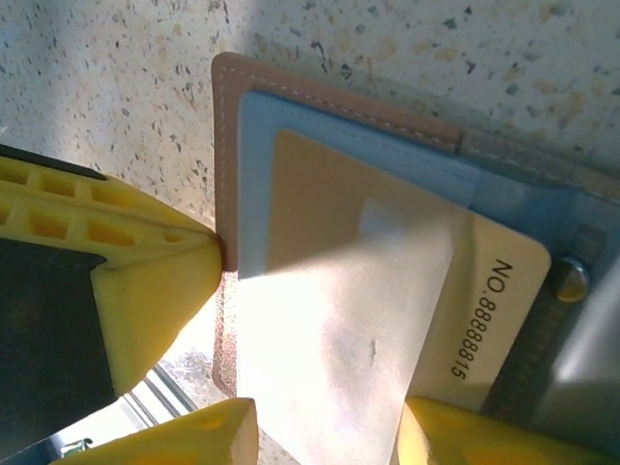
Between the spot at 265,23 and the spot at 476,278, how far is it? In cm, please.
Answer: approx. 6.5 centimetres
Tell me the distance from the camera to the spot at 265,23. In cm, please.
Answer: approx. 9.6 centimetres
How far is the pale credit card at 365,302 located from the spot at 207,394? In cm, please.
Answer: approx. 11.3 centimetres
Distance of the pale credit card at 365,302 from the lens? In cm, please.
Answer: approx. 8.9 centimetres
